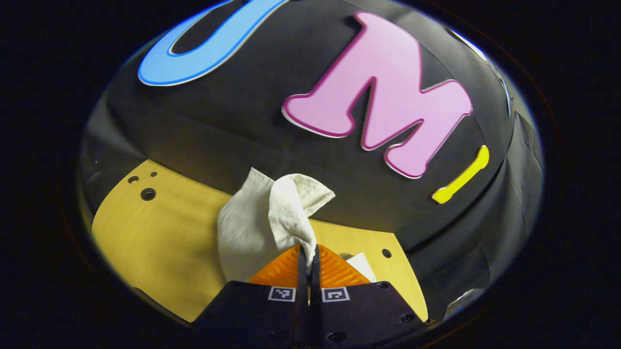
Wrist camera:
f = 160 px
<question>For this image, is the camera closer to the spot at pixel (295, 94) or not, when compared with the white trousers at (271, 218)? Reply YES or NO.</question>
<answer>NO</answer>
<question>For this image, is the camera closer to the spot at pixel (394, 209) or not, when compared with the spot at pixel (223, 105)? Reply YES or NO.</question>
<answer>NO</answer>
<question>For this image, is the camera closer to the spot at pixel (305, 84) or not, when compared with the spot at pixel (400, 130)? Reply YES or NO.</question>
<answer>YES</answer>
